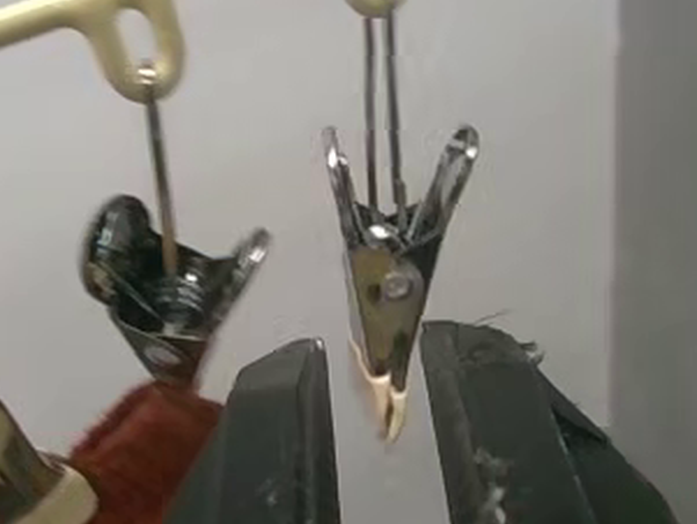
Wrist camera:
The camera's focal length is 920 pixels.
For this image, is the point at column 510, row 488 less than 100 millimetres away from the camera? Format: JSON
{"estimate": true}
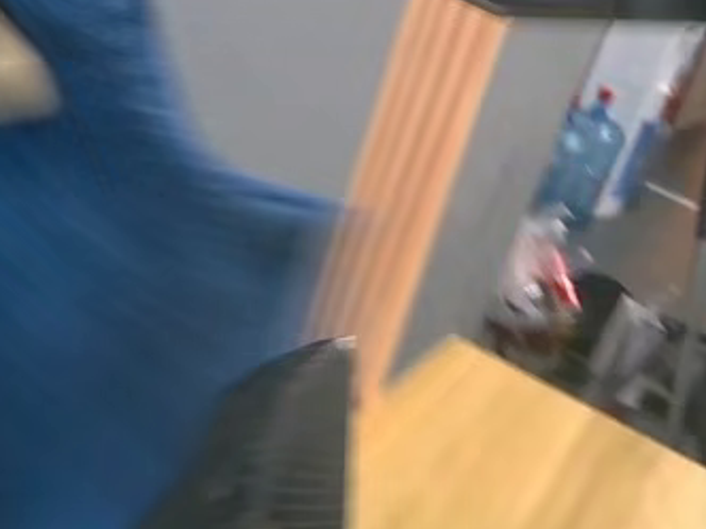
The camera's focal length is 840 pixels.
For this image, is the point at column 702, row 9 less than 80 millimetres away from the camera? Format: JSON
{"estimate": false}
